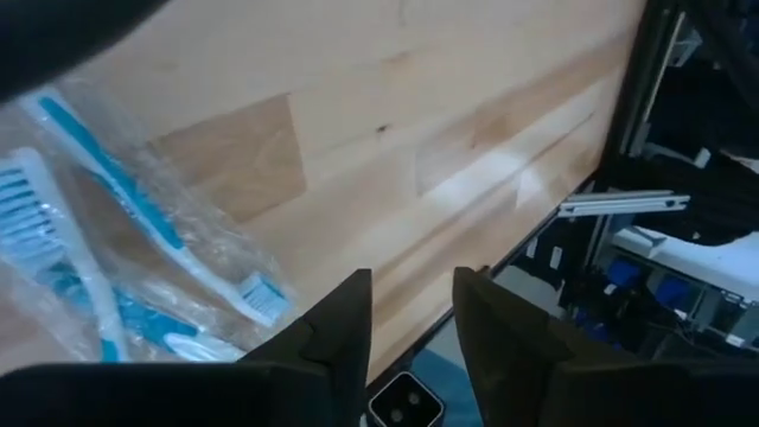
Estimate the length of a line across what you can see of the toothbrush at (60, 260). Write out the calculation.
True size ≈ 1.9 cm
Edges: (29, 277), (87, 246)
Size in the image = √((87 - 29)² + (277 - 246)²) = 66 px
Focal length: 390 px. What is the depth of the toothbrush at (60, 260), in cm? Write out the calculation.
Distance = focal length · true size / size in the image = 390 · 1.9 / 66 = 11.2 cm
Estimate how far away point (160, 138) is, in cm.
12.4
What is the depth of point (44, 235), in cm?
10.1
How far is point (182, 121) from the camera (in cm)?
12.7
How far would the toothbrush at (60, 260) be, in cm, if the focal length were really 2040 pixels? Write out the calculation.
Distance = focal length · true size / size in the image = 2040 · 1.9 / 66 = 58.7 cm
